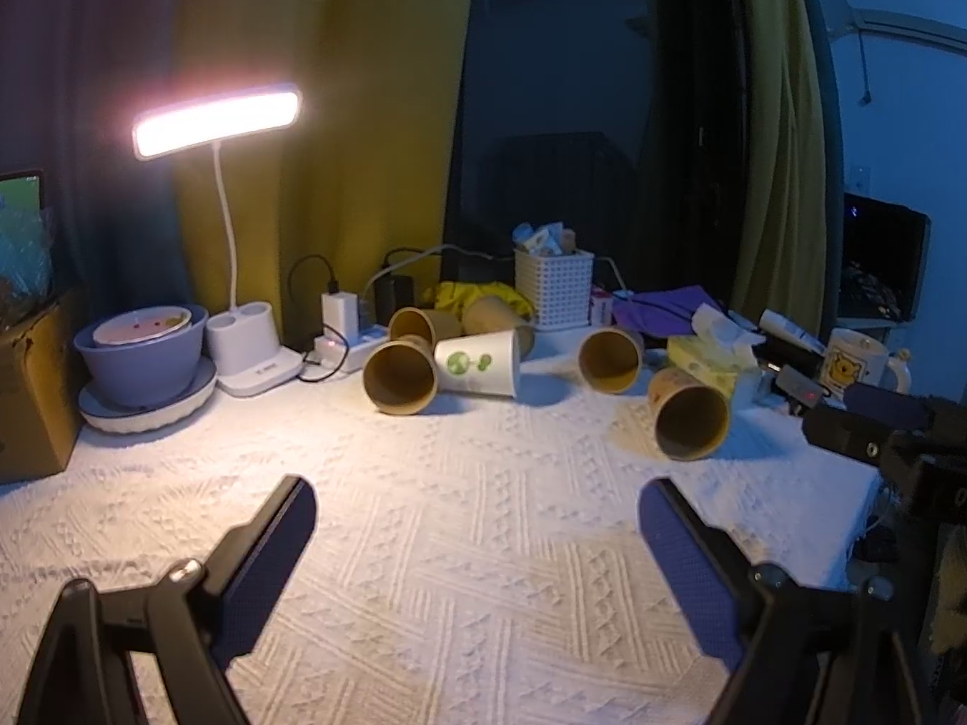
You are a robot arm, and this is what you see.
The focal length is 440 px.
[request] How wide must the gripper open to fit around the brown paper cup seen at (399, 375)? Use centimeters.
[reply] 7.4 cm
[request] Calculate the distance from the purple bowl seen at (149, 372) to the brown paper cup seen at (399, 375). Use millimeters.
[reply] 259 mm
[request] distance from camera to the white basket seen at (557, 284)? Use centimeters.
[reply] 63.5 cm
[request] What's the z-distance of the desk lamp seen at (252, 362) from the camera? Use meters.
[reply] 0.472 m
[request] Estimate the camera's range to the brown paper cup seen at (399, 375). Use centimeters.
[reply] 43.8 cm
